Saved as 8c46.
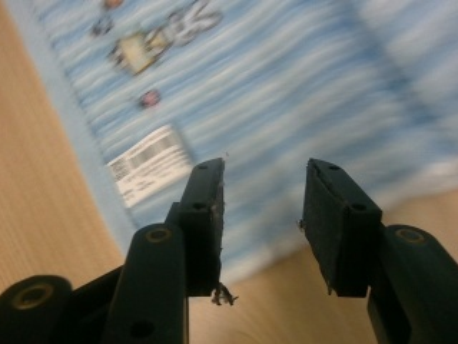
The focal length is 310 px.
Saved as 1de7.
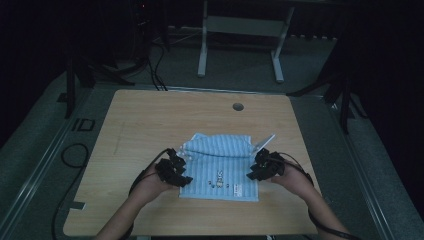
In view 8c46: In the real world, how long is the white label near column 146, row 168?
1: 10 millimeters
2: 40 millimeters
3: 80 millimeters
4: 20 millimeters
2
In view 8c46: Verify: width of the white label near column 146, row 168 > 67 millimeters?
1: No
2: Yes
1
